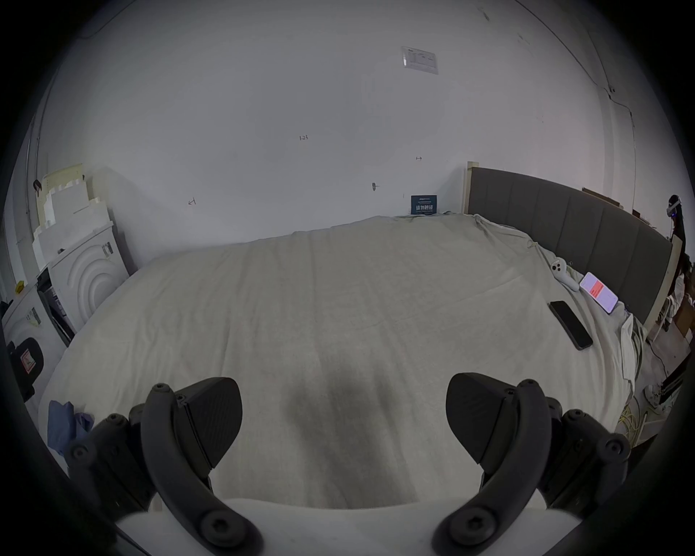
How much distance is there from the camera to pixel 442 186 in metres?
1.073

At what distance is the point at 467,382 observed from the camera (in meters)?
0.075

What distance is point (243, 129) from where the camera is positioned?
73.3 cm

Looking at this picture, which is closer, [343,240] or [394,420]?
[394,420]

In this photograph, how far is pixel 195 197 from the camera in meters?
0.830

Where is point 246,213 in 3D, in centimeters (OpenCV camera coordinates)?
(-51.7, -33.6, 94.1)

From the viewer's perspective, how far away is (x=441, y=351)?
32.2 cm

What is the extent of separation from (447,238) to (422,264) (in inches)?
10.04

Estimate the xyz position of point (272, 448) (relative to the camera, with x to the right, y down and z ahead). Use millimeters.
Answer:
(-98, 222, 198)

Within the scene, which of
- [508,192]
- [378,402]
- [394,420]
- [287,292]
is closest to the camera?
[394,420]

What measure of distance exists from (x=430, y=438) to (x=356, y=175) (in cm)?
106.2

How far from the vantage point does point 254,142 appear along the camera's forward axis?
781 mm

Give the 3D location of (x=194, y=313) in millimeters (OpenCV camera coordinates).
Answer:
(-397, 91, 436)

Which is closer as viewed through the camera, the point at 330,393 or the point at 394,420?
the point at 394,420

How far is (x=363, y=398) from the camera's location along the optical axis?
0.264m

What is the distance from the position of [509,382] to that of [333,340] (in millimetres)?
323

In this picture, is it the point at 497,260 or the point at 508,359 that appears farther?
the point at 497,260

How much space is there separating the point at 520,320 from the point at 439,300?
0.202 metres

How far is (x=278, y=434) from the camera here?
216 millimetres

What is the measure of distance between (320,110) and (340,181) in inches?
15.26

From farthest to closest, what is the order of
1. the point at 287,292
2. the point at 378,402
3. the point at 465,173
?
the point at 465,173
the point at 287,292
the point at 378,402

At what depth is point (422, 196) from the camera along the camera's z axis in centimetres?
108.6

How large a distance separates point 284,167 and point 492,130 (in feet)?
4.426
